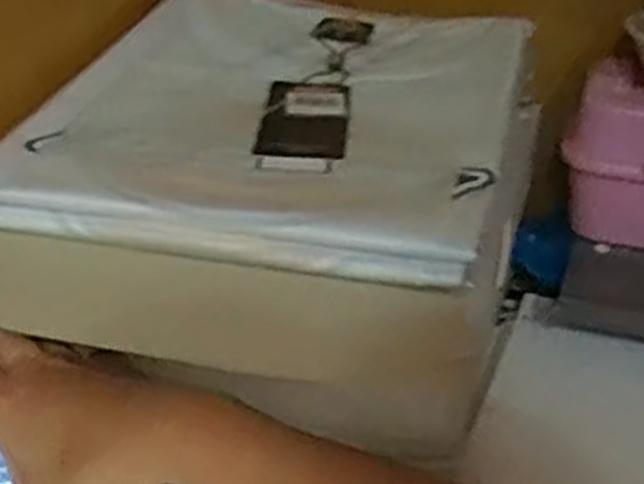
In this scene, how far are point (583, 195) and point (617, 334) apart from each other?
10.8cm

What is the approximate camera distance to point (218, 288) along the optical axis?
0.43 meters

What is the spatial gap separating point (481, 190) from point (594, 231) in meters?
0.24

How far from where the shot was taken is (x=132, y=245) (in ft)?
1.47

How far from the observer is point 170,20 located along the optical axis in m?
0.65

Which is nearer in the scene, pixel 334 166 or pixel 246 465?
pixel 246 465

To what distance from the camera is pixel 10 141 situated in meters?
0.51

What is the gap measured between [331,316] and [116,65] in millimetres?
251

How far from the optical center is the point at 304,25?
0.67 m

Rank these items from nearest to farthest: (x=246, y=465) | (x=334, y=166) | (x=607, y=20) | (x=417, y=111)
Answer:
1. (x=246, y=465)
2. (x=334, y=166)
3. (x=417, y=111)
4. (x=607, y=20)

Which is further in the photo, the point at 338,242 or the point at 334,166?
the point at 334,166

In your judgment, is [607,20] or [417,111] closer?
[417,111]

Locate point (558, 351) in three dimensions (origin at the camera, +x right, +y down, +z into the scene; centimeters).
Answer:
(15.3, 7.0, 59.9)

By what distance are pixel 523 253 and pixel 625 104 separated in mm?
166

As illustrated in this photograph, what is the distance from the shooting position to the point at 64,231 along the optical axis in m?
0.46

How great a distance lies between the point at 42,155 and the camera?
0.50 meters

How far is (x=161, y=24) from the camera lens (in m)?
0.65

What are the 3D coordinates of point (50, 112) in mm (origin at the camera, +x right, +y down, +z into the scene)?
(-151, -72, 531)

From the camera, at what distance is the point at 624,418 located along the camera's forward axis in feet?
1.91

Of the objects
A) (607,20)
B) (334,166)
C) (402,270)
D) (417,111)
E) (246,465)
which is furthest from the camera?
(607,20)

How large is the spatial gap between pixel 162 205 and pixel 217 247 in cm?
3.7

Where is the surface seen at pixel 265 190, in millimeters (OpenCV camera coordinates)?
(-28, -25, 464)

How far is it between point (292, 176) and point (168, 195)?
0.208 feet
